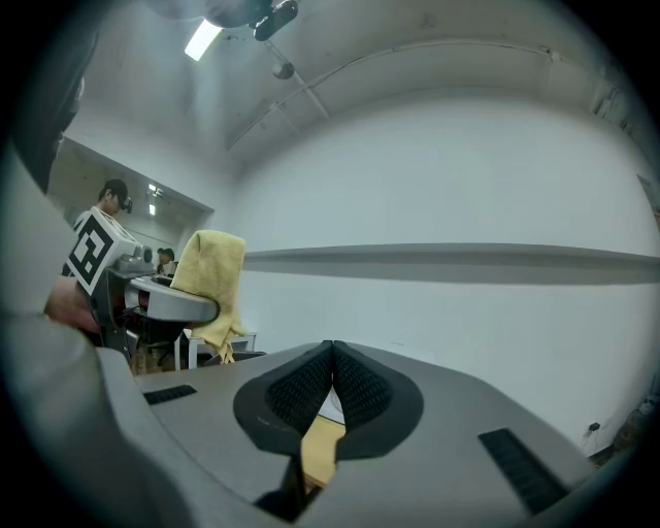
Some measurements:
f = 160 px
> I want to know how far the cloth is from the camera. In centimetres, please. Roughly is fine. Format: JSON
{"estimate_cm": 14}
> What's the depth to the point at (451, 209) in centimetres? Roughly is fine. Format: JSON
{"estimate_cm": 62}
